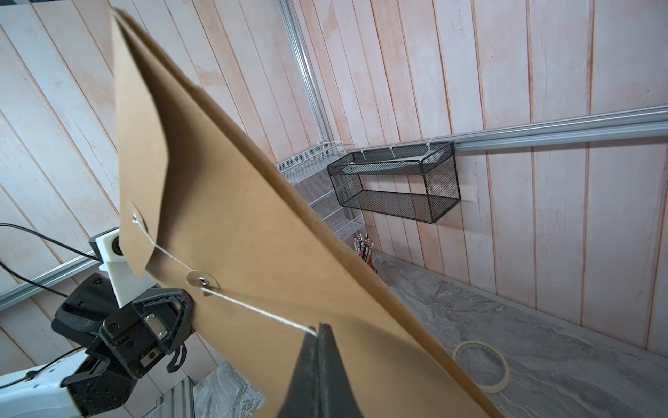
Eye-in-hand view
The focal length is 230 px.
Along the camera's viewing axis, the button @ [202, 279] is 0.17 m out.
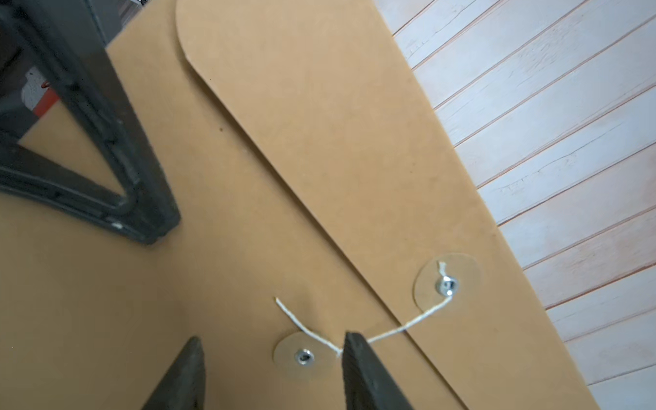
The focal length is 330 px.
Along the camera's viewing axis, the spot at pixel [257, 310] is 0.12 m out.
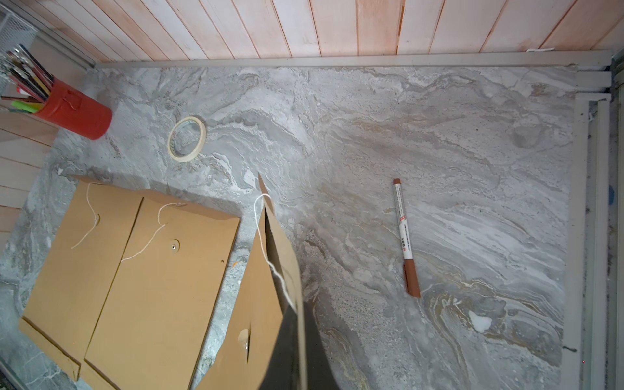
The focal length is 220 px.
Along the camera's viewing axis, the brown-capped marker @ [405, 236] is 0.28 m out.
